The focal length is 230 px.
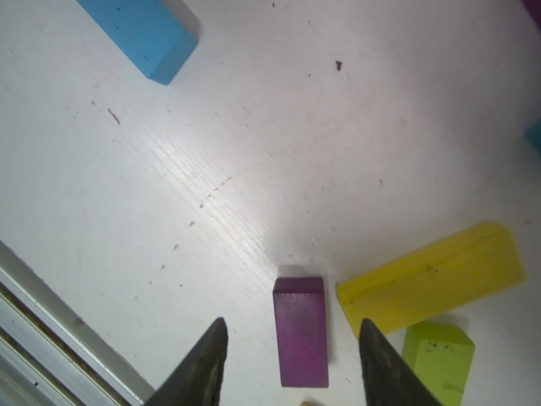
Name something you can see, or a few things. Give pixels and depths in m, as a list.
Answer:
- small purple block (300,330): 0.127 m
- yellow block (428,277): 0.112 m
- lime block (435,359): 0.120 m

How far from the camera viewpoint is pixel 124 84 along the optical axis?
13.1 centimetres

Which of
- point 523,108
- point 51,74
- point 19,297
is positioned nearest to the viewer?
point 523,108

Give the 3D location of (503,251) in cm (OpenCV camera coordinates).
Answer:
(11.4, 2.2, 10.2)

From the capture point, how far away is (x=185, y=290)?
5.96 inches

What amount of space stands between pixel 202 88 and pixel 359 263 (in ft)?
0.415

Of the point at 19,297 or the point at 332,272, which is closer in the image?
the point at 332,272

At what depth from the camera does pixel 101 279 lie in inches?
6.31

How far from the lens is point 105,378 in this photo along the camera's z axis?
0.174 metres

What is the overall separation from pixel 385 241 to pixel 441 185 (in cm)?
4.0

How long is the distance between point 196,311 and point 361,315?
103 millimetres

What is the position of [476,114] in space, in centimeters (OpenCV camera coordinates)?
(10.3, -4.1, 10.5)

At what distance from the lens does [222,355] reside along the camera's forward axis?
9.3 cm

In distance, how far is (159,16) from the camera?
0.358 feet

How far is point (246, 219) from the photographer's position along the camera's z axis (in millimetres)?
135

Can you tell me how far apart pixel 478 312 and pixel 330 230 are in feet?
0.322

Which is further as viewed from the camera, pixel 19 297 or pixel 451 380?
pixel 19 297

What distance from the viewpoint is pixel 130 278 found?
15.7 centimetres
